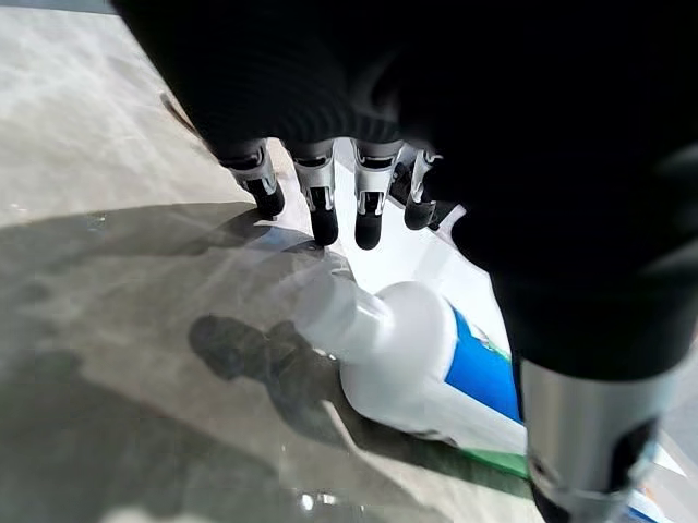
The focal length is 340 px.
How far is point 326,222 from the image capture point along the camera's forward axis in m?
0.173

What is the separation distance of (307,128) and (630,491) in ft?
0.352

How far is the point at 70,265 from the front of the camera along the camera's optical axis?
0.091 m

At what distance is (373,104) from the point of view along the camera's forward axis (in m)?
0.067

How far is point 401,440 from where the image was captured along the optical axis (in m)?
0.139

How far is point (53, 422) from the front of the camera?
2.83 inches

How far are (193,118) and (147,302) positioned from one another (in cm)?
5.4

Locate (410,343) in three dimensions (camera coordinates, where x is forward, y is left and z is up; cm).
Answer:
(11.7, -1.9, -2.2)

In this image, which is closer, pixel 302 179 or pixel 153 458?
pixel 153 458

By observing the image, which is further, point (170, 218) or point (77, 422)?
point (170, 218)

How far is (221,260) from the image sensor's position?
137mm

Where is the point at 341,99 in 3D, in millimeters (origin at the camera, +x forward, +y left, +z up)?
(70, 3, 37)

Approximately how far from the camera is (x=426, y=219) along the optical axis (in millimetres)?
172

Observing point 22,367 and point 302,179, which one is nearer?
point 22,367

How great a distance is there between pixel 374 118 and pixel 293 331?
8.8cm

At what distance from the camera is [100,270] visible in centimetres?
9.6

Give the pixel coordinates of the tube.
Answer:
(420,365)

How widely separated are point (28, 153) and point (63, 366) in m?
0.070
